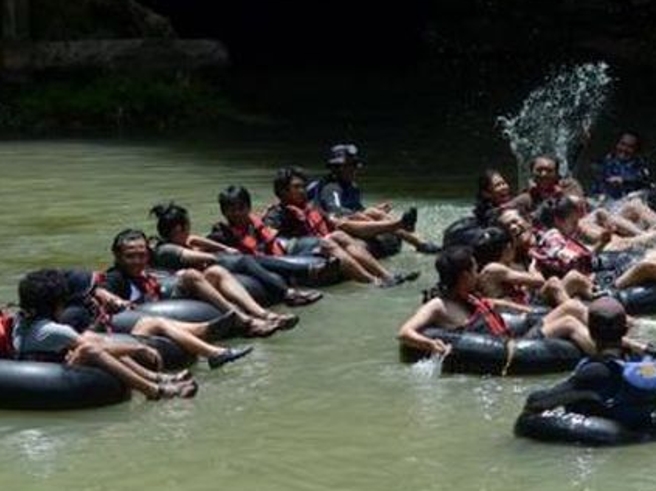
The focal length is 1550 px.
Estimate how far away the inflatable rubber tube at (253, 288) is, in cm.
1231.2
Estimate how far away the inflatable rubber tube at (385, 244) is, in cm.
1481.2
